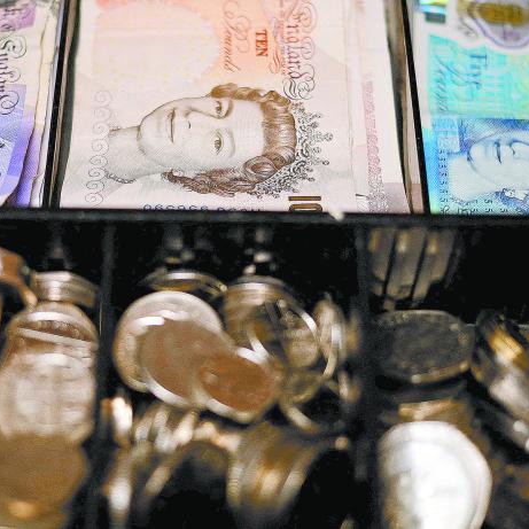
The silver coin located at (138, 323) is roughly 2.3 centimeters across.
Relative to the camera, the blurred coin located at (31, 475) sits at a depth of 27.0 centimeters.
